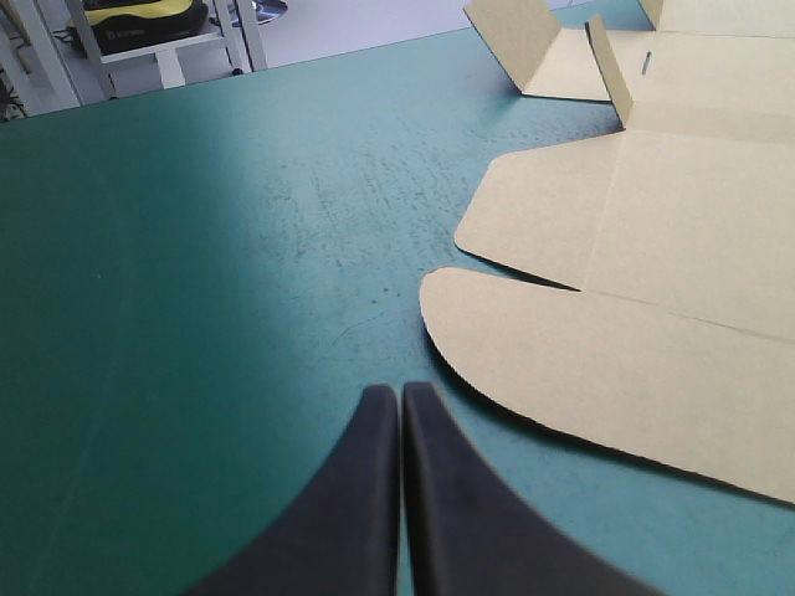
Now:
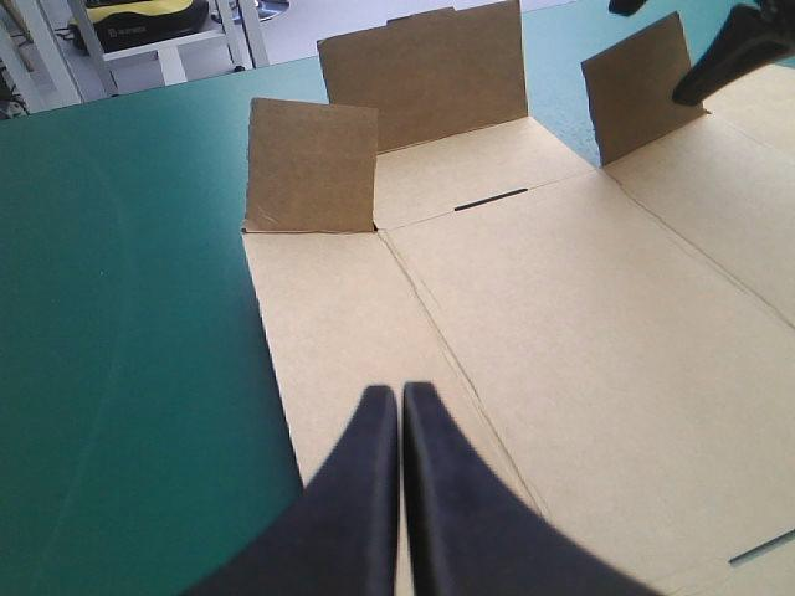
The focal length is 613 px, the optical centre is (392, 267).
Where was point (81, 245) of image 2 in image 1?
[81, 246]
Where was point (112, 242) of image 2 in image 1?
[112, 244]
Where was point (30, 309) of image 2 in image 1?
[30, 311]
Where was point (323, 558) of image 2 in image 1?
on the gripper
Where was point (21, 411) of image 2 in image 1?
[21, 412]
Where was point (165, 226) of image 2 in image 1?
[165, 228]
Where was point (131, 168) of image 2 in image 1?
[130, 170]
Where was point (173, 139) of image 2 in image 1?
[173, 141]
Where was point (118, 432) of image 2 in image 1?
[118, 433]
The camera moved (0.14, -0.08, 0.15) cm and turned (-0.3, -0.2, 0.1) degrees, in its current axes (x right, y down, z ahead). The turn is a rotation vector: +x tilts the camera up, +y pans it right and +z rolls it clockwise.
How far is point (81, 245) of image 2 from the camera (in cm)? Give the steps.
In image 1: (81, 246)
Lens distortion: small
With the camera's turn undone = (81, 246) rotated by (0.3, 0.2, -0.1) degrees = (84, 243)
Disparity in x = 84 - 81 = 3 px, too small to triangulate
Estimated depth ≈ 47.5 cm
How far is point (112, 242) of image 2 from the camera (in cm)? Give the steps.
In image 1: (112, 244)
Lens distortion: small
With the camera's turn undone = (112, 244) rotated by (0.3, 0.2, -0.1) degrees = (114, 241)
Disparity in x = 114 - 112 = 2 px, too small to triangulate
Estimated depth ≈ 47.3 cm
